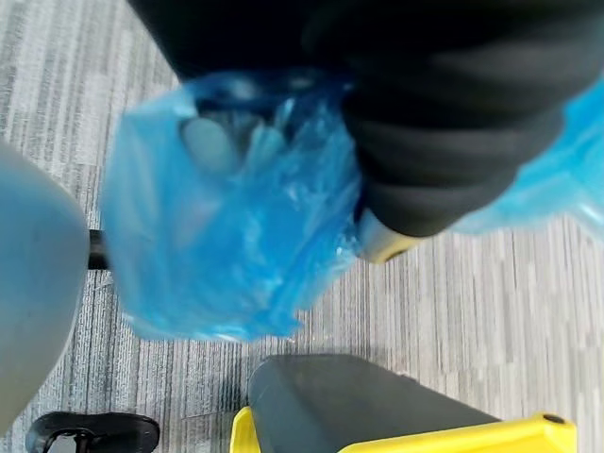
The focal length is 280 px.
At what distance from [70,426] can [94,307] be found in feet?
0.617

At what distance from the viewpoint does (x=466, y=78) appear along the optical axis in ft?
0.144

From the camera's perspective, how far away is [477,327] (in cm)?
81.8

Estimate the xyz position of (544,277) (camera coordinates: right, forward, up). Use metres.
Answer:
(0.758, 0.950, -0.139)

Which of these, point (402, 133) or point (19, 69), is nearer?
point (402, 133)

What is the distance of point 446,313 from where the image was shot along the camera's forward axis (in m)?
0.785

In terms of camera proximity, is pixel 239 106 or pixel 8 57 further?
pixel 8 57

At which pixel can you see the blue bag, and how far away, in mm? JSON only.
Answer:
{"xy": [226, 207], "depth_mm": 85}

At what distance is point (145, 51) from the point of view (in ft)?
1.823

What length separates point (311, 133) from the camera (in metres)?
0.073

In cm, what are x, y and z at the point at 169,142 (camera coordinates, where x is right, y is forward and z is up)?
(-4.0, 8.1, 2.6)

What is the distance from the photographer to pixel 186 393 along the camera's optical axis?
21.21 inches

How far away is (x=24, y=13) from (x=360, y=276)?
0.821 metres

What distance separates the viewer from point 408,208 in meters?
0.070

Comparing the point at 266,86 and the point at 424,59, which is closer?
the point at 424,59

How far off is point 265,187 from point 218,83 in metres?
0.027

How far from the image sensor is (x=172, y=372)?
53.3 cm

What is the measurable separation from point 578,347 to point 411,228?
128.7 cm

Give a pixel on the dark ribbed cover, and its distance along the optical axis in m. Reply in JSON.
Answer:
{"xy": [444, 142], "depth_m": 0.054}
